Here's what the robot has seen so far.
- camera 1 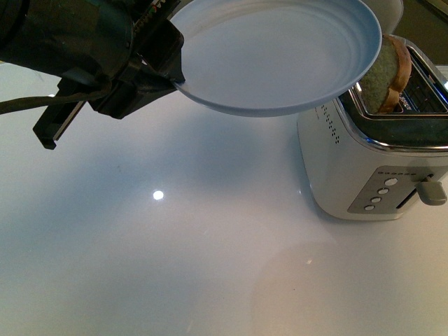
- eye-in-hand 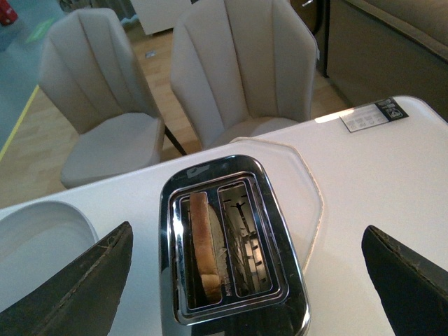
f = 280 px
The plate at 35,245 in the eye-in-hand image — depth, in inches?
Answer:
12.4
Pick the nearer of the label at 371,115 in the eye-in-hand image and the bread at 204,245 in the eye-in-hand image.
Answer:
bread
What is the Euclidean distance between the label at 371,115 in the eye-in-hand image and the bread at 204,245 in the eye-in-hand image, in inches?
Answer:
23.4
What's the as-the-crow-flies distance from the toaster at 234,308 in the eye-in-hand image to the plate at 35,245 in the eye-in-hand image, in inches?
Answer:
9.3
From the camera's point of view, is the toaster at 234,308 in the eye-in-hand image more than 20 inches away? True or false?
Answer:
false
